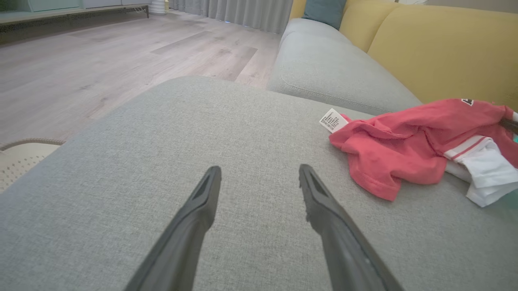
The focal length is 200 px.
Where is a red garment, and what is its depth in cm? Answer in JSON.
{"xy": [396, 144], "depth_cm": 26.9}
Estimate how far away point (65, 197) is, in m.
0.178
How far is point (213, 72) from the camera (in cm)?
142.3
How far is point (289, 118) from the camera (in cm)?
34.0
